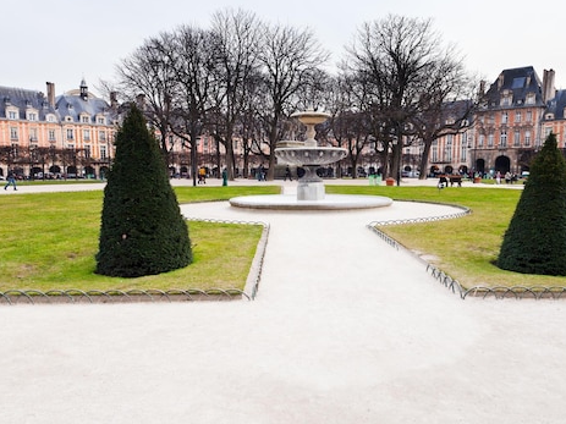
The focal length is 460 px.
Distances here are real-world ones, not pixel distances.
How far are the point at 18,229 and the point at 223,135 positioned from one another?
37053 mm

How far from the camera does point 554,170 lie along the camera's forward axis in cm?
696

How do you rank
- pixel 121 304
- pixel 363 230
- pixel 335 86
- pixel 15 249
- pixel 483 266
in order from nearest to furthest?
pixel 121 304
pixel 483 266
pixel 15 249
pixel 363 230
pixel 335 86

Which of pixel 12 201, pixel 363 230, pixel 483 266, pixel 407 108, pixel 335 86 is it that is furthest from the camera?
pixel 335 86

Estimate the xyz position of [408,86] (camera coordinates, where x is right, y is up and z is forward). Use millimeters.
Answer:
(11199, 11189, 40963)

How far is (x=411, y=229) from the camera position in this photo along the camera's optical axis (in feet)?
38.9

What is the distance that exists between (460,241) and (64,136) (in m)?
80.3

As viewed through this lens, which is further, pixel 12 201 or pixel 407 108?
pixel 407 108

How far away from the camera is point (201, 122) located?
1619 inches

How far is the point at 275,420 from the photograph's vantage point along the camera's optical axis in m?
3.11

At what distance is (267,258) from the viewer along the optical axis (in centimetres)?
846

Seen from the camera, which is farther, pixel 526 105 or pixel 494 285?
pixel 526 105

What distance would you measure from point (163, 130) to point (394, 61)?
21235 mm

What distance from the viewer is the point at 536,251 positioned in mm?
7012

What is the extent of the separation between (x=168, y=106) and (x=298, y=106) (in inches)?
540

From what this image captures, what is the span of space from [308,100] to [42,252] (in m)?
41.1

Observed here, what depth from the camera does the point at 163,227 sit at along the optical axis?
725 cm

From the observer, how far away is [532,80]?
74438 mm

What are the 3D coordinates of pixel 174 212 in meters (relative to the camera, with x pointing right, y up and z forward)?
(-1.73, 0.00, 7.44)

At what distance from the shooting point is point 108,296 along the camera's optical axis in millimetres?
5994

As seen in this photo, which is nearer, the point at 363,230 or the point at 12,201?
the point at 363,230

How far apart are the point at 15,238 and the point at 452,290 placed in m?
9.55

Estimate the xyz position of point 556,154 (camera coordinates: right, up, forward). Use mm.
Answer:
(4261, 895, 7074)
